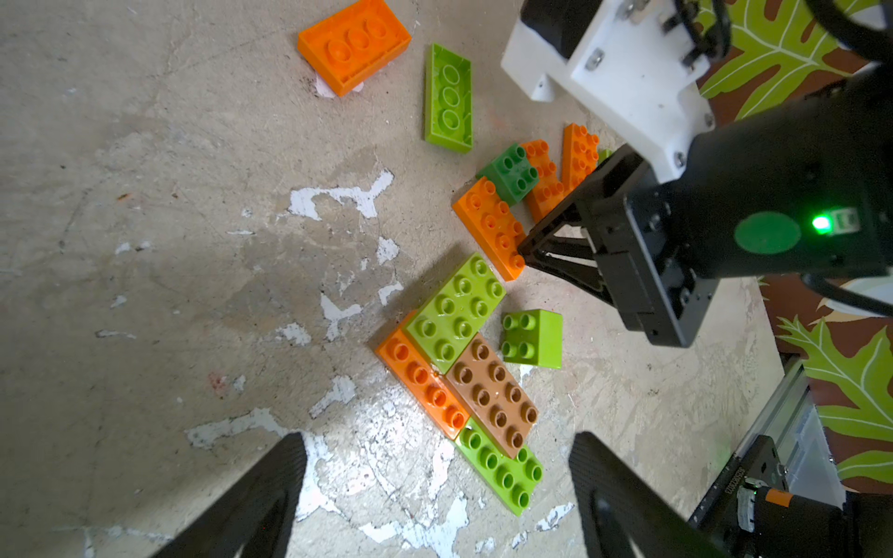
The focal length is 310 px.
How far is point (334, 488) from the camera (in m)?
0.15
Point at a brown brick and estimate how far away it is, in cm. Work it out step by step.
Pixel: (492, 396)
Edge pixels: (472, 416), (515, 380)
Apparent size = √((515 - 472)² + (416 - 380)²) = 56 px
Actual size ≈ 3.3 cm
Distance from the camera = focal length × actual size / apparent size = 310 × 3.3 / 56 = 18.3 cm
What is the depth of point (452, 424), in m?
0.17
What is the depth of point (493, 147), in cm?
23.7
